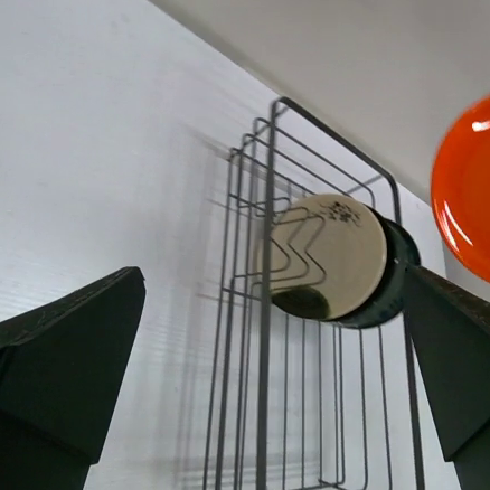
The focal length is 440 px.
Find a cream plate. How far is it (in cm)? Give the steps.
Location: (330, 233)
Edges: (328, 195), (328, 319)
Apparent size = 319 - 195 = 124 px
Real size ≈ 14.5 cm
Depth = focal length · real size / apparent size = 440 · 14.5 / 124 = 51.5 cm
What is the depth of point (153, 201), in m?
0.439
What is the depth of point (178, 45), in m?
0.522
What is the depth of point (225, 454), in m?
0.424
